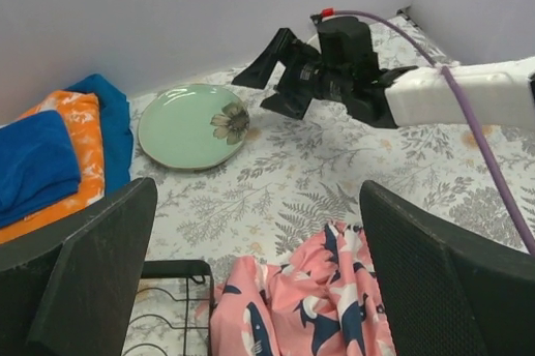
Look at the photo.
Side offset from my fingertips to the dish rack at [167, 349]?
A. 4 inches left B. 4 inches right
A. 4 inches left
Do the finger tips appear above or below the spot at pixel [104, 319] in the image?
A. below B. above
B. above
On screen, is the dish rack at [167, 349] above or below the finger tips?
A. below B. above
A. below
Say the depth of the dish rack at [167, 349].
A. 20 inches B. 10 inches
A. 20 inches
